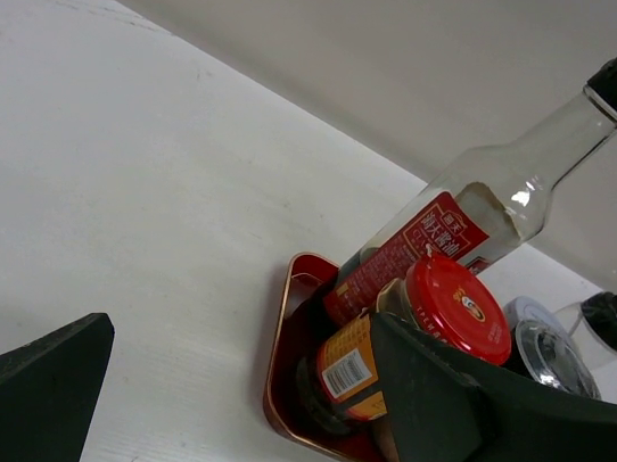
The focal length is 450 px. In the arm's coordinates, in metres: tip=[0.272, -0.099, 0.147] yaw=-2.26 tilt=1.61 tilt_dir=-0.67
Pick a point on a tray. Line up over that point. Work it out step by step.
Tray: pixel (309, 272)
Spot straight below the gripper: (120, 450)
Error right in the picture ≈ 0.126 m
Error up in the picture ≈ 0.169 m
Picture right, in the arm's axes = (cos(yaw), sin(yaw)) = (cos(-2.26), sin(-2.26)) = (-0.636, -0.772)
Picture up, in the arm's axes = (-sin(yaw), cos(yaw)) = (0.772, -0.636)
Move = error right × picture right + error up × picture up = 0.126 × (-0.636, -0.772) + 0.169 × (0.772, -0.636) = (0.050, -0.205) m
New position = tip + move = (0.272, -0.099) + (0.050, -0.205) = (0.322, -0.304) m
Distance to move = √(0.050² + (-0.205)²) = 0.211 m
Lined up already (within 0.02 m)? 0.211 ≥ 0.02, so no
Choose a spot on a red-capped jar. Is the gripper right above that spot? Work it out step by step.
Red-capped jar: pixel (439, 296)
Spot straight below the gripper: (120, 450)
Error right in the picture ≈ 0.107 m
Error up in the picture ≈ 0.049 m
Picture right, in the arm's axes = (cos(yaw), sin(yaw)) = (cos(-2.26), sin(-2.26)) = (-0.636, -0.772)
Picture up, in the arm's axes = (-sin(yaw), cos(yaw)) = (0.772, -0.636)
Move = error right × picture right + error up × picture up = 0.107 × (-0.636, -0.772) + 0.049 × (0.772, -0.636) = (-0.030, -0.114) m
New position = tip + move = (0.272, -0.099) + (-0.030, -0.114) = (0.242, -0.213) m
Distance to move = √((-0.030)² + (-0.114)²) = 0.118 m
Lined up (within 0.02 m)? 0.118 ≥ 0.02, so no
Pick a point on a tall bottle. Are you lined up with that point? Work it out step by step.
Tall bottle: pixel (485, 205)
Spot straight below the gripper: (120, 450)
Error right in the picture ≈ 0.131 m
Error up in the picture ≈ 0.101 m
Picture right, in the arm's axes = (cos(yaw), sin(yaw)) = (cos(-2.26), sin(-2.26)) = (-0.636, -0.772)
Picture up, in the arm's axes = (-sin(yaw), cos(yaw)) = (0.772, -0.636)
Move = error right × picture right + error up × picture up = 0.131 × (-0.636, -0.772) + 0.101 × (0.772, -0.636) = (-0.005, -0.165) m
New position = tip + move = (0.272, -0.099) + (-0.005, -0.165) = (0.267, -0.264) m
Distance to move = √((-0.005)² + (-0.165)²) = 0.165 m
Lined up (within 0.02 m)? 0.165 ≥ 0.02, so no
